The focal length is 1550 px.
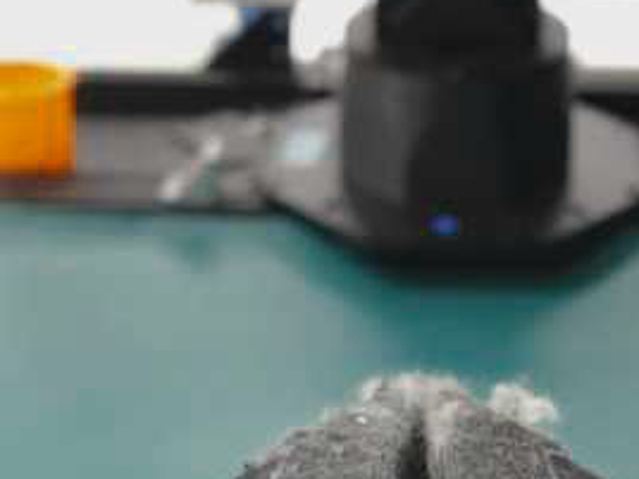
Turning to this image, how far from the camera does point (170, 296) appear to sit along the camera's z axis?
785 mm

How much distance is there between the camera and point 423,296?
78.1cm

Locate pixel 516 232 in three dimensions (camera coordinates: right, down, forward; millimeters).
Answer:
(101, -4, 796)

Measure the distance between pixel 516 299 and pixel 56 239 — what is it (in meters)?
0.249

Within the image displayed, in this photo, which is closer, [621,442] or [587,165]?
[621,442]

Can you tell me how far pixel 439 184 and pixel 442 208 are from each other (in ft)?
0.045

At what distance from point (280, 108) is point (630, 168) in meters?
0.245

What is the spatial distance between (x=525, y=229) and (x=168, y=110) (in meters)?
0.299

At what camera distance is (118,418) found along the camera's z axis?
68.6 cm

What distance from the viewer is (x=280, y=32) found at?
1.086 meters

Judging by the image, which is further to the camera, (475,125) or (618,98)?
(618,98)

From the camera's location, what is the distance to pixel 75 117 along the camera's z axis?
99.2 cm

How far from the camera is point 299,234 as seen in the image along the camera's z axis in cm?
84.5

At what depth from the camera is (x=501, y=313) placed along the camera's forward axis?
0.764m

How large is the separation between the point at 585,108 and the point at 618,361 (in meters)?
0.266

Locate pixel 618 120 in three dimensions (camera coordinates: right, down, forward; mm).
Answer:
(191, -76, 986)

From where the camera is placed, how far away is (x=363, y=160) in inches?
32.70

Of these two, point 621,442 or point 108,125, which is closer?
point 621,442

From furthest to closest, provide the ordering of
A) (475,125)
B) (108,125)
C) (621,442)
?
(108,125), (475,125), (621,442)

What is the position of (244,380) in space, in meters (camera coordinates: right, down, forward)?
(-0.034, 0.064, 0.713)

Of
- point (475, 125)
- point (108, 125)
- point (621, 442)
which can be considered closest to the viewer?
point (621, 442)

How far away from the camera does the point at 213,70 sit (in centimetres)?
102.4

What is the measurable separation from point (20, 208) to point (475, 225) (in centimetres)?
25.6
